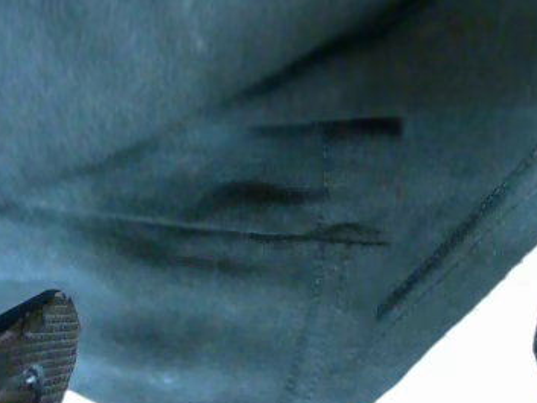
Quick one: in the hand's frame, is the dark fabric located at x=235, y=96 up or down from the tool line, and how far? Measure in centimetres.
up 2.9 centimetres
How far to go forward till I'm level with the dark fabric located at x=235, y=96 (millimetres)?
~44 millimetres
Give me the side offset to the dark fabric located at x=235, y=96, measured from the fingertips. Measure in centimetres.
left 1.8 centimetres
